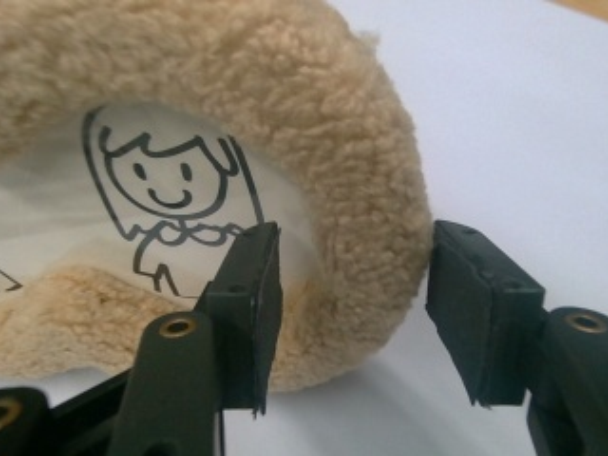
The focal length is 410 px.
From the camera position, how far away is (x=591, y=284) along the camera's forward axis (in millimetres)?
156

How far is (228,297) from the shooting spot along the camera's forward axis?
71 millimetres

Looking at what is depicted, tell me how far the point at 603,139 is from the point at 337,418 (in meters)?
0.18

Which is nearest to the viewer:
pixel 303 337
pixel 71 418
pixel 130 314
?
pixel 71 418

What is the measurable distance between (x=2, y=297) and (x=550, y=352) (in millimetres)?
164

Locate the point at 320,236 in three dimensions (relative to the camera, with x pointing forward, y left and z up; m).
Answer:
(0.091, -0.004, -0.002)

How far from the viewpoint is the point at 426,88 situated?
0.747ft

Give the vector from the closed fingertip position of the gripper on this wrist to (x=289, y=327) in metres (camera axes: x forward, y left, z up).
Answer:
(0.005, 0.017, -0.022)

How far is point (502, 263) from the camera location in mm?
77

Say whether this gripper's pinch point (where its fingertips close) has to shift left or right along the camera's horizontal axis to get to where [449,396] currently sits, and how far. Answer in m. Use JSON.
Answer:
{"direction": "right", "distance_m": 0.038}

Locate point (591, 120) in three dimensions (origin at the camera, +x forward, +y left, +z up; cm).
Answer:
(20.2, -14.5, 5.4)

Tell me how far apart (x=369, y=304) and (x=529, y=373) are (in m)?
0.04

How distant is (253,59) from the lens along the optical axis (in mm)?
74

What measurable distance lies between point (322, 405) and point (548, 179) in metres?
0.14

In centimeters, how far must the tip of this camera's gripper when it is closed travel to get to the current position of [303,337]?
2.7

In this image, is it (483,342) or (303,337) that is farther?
(303,337)

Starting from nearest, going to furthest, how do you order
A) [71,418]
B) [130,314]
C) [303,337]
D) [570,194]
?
1. [71,418]
2. [303,337]
3. [130,314]
4. [570,194]

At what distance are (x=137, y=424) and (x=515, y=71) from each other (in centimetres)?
25.2

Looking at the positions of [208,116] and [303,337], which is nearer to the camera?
[208,116]

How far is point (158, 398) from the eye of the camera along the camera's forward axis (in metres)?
0.06

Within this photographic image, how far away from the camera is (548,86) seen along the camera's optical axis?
218 mm

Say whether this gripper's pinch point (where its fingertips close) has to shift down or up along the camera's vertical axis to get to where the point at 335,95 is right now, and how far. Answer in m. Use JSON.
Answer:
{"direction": "up", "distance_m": 0.031}

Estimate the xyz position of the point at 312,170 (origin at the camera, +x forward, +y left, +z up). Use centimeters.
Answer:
(8.3, -0.2, 1.2)

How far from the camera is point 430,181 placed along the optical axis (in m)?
0.19

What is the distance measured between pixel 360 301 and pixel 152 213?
65 mm

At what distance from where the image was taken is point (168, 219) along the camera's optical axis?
122mm

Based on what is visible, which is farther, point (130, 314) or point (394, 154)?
point (130, 314)
